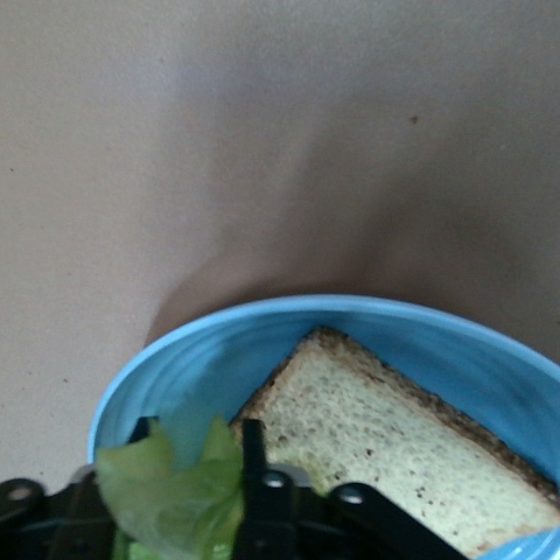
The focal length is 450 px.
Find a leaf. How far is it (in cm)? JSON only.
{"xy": [176, 489], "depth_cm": 11.8}
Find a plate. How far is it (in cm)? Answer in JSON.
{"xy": [205, 337], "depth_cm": 16.2}
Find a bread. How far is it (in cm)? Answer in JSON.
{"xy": [379, 445], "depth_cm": 15.7}
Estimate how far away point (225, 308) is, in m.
0.17
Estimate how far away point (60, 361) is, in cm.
20.0
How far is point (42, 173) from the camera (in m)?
0.16
